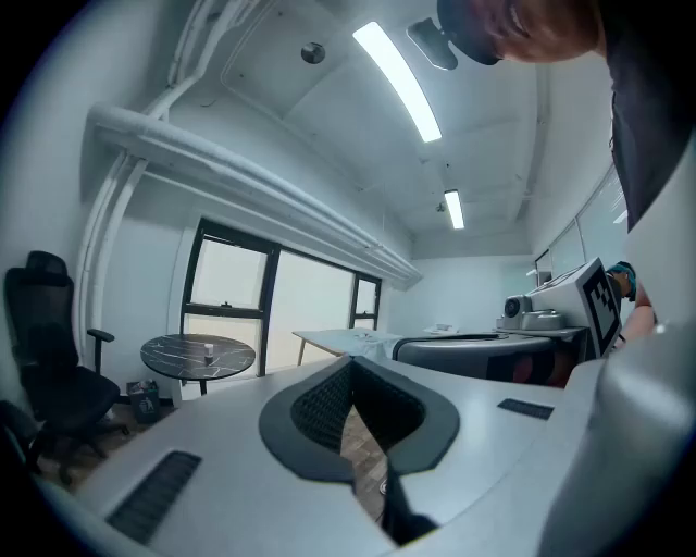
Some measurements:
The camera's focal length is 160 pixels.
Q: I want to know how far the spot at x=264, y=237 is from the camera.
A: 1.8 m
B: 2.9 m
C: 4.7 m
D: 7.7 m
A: A
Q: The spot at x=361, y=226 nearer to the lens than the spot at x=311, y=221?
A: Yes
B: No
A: B
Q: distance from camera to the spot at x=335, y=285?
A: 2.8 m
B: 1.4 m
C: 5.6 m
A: A
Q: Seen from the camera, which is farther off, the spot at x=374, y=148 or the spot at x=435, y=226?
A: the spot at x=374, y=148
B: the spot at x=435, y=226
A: B
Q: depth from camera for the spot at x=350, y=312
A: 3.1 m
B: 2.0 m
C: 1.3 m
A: A
